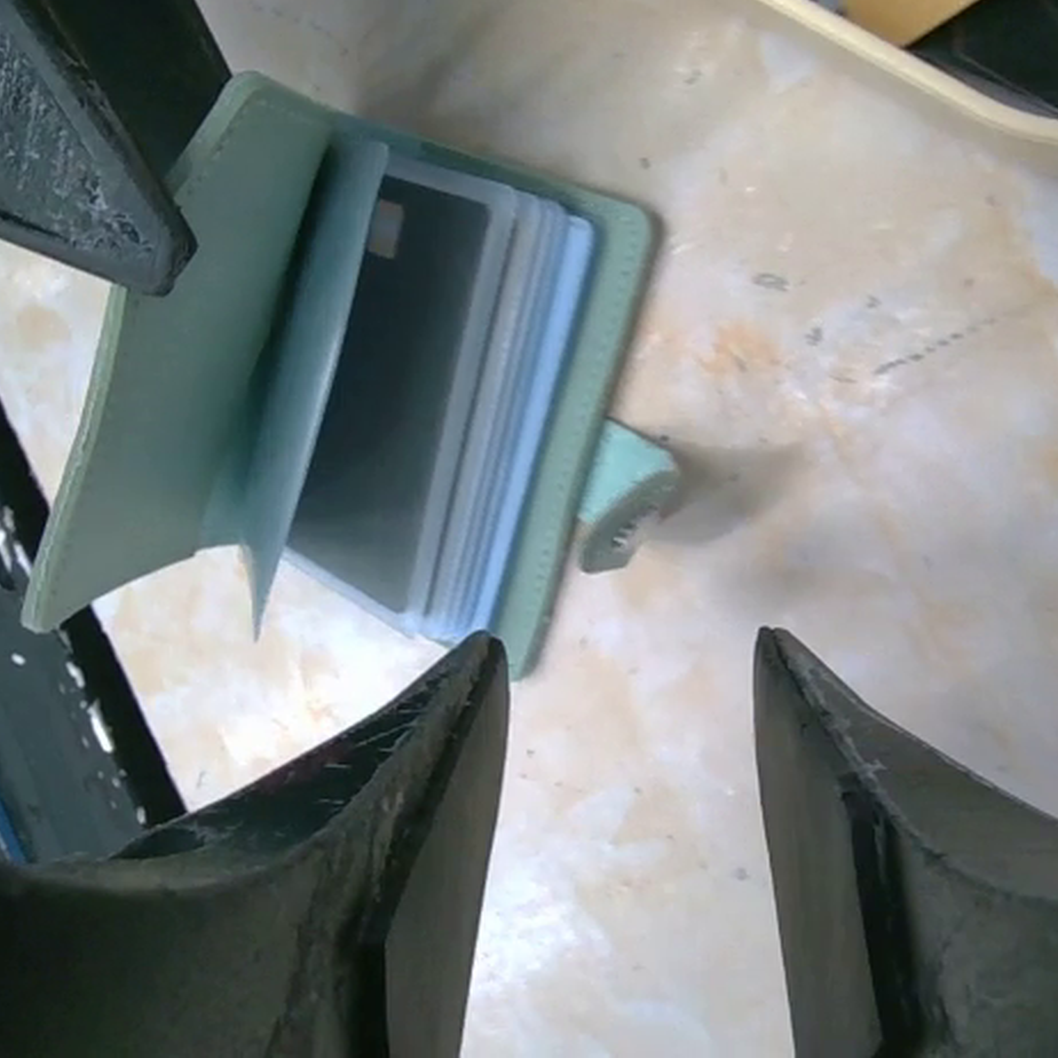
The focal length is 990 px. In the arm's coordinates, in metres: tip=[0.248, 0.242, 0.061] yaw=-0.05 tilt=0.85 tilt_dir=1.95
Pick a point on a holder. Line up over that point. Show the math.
Holder: pixel (395, 395)
Spot straight below the gripper: (742, 592)
Offset right in the image ≈ -0.070 m
Offset up in the image ≈ 0.039 m
Image right, in the arm's axes = (cos(yaw), sin(yaw)) = (cos(-0.05), sin(-0.05)) = (0.999, -0.050)
Image up, in the arm's axes = (-sin(yaw), cos(yaw)) = (0.050, 0.999)
Move = offset right × image right + offset up × image up = -0.070 × (0.999, -0.050) + 0.039 × (0.050, 0.999) = (-0.068, 0.042) m
Target = tip + move = (0.248, 0.242) + (-0.068, 0.042) = (0.180, 0.284) m
Length of the move = √((-0.068)² + 0.042²) = 0.080 m
Already lined up (within 0.02 m)? 0.080 ≥ 0.02, so no
